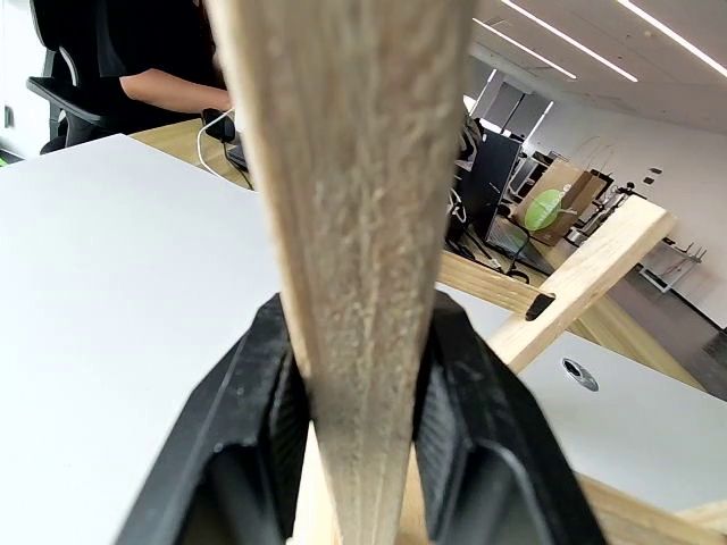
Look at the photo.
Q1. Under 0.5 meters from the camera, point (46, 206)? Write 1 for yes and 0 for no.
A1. 1

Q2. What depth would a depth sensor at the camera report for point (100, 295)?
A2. I'd estimate 0.274 meters.

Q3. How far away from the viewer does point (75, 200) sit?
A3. It's roughly 0.350 meters from the lens.

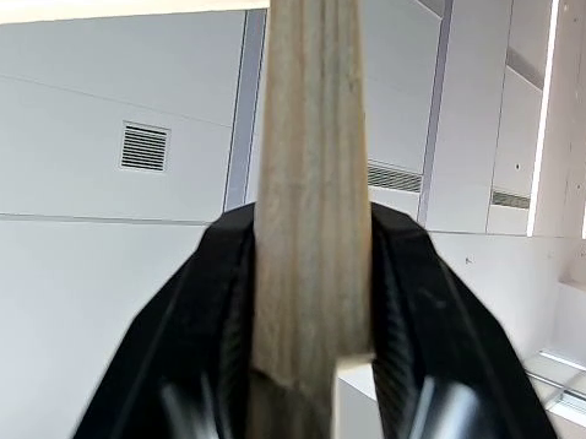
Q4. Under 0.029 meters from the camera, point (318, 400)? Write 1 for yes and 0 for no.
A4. 0

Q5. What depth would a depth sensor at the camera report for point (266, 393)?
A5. I'd estimate 0.068 meters.

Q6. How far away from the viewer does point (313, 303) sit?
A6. It's roughly 0.068 meters from the lens.

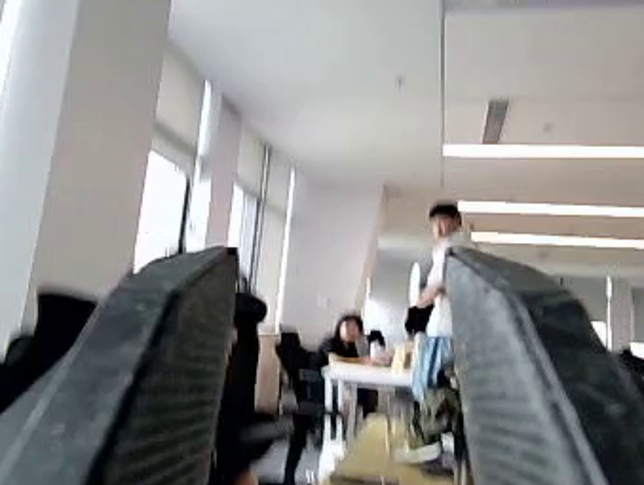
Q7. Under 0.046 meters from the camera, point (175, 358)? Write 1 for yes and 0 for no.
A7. 0

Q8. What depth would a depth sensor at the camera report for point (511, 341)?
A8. I'd estimate 0.066 meters.

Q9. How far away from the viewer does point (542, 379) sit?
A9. It's roughly 0.060 meters from the lens.

